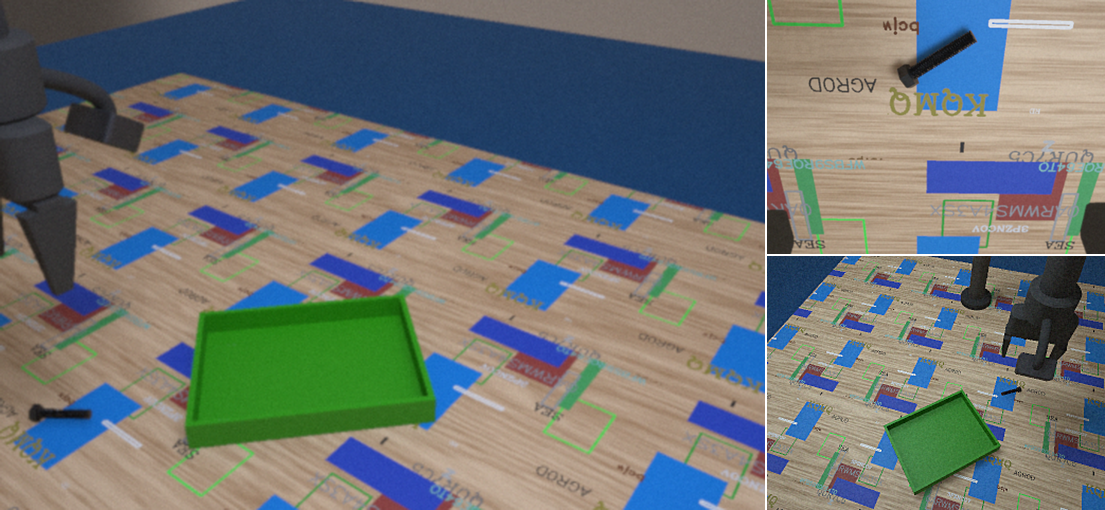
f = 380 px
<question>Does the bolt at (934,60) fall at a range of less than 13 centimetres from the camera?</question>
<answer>No.</answer>
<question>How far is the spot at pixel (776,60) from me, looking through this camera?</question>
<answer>21.6 centimetres.</answer>
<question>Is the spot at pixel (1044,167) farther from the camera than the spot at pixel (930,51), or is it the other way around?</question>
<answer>The spot at pixel (1044,167).</answer>
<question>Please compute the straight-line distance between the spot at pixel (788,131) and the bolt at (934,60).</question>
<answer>10.8 centimetres.</answer>
